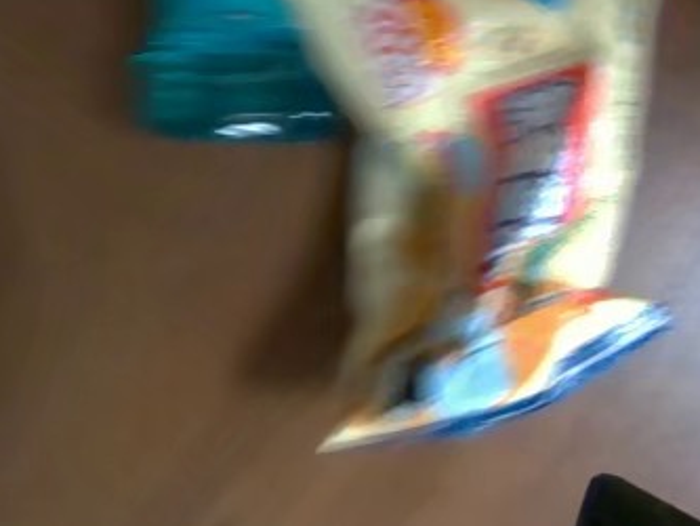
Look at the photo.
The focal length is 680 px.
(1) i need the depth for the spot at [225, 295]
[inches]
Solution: Maybe 12.2 in.
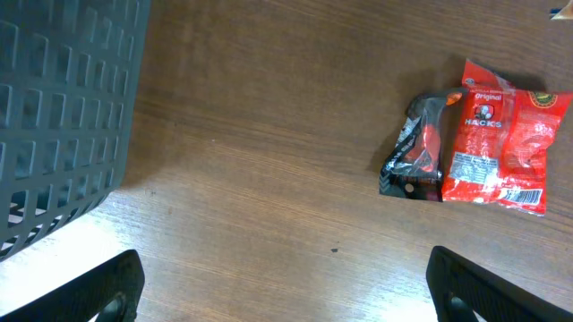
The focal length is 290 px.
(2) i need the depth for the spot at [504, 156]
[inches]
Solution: Maybe 12.3 in.
